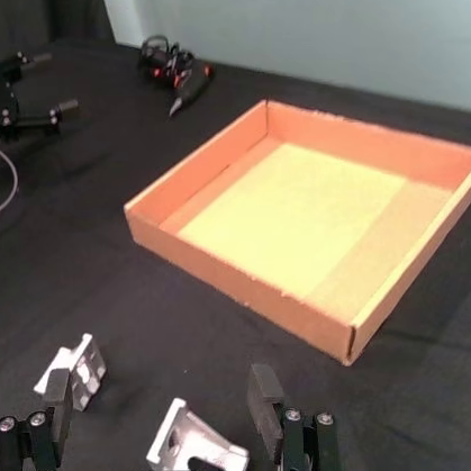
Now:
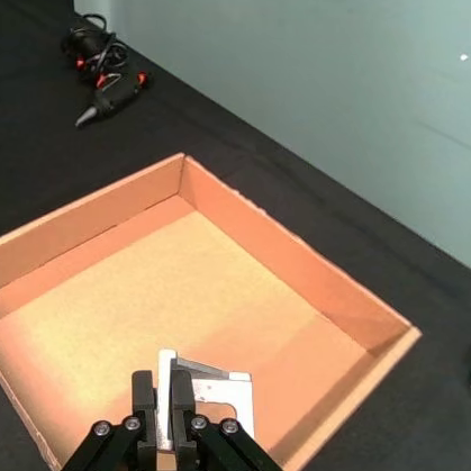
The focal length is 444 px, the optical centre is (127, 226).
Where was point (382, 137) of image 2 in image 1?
[423, 67]
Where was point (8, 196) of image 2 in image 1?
[140, 170]
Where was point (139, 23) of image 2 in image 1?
hidden
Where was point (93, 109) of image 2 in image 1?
[179, 99]
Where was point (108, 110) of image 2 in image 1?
[191, 98]
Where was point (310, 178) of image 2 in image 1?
[368, 99]
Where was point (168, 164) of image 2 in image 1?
[256, 110]
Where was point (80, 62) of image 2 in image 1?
[156, 72]
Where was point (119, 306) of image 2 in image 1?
[253, 211]
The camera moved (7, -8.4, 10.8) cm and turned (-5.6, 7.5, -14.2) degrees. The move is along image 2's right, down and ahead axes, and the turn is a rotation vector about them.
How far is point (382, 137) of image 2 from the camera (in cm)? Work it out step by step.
Same point in image 1: (423, 67)
Lens distortion: small
Without the rotation = (423, 67) rotated by (5.6, -7.5, 14.2) degrees = (386, 100)
Disparity in y = 100 − 137 = -37 px
Pixels from centre = 100 − 226 = -126 px
Depth = (focal length × move down − pixels from centre × move ahead) / disparity = (444 × (-8.4) − (-126) × 10.8) / (-37) = (-3729.6 − (-1360.8)) / (-37) = -2368.8 / (-37) = 64.0 cm
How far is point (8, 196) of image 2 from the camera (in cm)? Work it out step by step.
Same point in image 1: (140, 170)
Lens distortion: small
Without the rotation = (140, 170) rotated by (5.6, -7.5, 14.2) degrees = (101, 123)
Disparity in x = 101 − 8 = 93 px
Pixels from centre = 101 − 127 = -26 px
Depth = (focal length × move right − pixels from centre × move ahead) / disparity = (444 × 7 − (-26) × 10.8) / 93 = (3108 − (-280.8)) / 93 = 3388.8 / 93 = 36.4 cm
